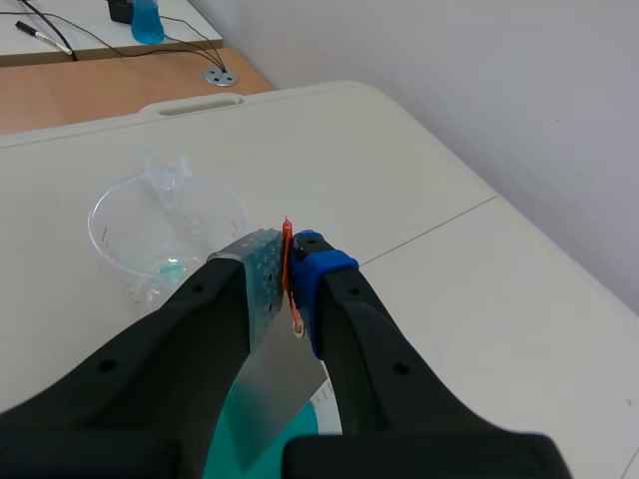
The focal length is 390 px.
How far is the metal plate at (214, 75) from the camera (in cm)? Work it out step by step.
Actual span ≈ 7.5 cm
Opposite edges: (204, 73), (236, 81)
Apparent span = sqrt((236 - 204)^2 + (81 - 73)^2) = 33 px
Depth = focal length * actual span / apparent span = 390 * 7.5 / 33 = 88.6 cm
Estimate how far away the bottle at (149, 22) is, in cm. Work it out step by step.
Actual span ≈ 6.0 cm
Opposite edges: (132, 22), (160, 22)
Apparent span = 160 - 132 = 28 px
Depth = focal length * actual span / apparent span = 390 * 6.0 / 28 = 83.6 cm
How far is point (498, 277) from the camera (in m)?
0.41
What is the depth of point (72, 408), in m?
0.05
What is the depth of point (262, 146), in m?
0.44
